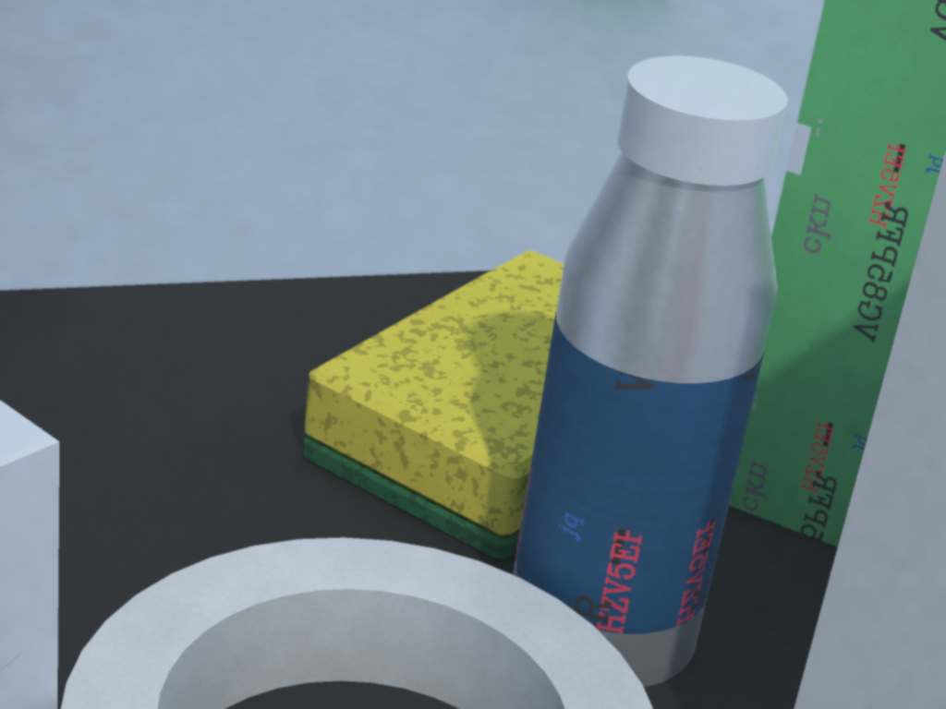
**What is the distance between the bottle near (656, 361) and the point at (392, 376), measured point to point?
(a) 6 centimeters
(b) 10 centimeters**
b

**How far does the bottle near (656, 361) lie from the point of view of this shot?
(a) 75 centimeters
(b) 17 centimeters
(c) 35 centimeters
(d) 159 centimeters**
c

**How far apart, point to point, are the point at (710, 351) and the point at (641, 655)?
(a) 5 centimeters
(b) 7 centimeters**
b

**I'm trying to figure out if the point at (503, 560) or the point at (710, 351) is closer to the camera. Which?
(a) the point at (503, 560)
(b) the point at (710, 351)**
b

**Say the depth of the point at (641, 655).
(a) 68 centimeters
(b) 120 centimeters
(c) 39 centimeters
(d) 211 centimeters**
c

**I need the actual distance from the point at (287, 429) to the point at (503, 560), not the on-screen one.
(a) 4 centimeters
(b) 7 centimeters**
b

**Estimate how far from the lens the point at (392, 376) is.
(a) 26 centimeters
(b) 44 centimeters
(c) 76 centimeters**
b

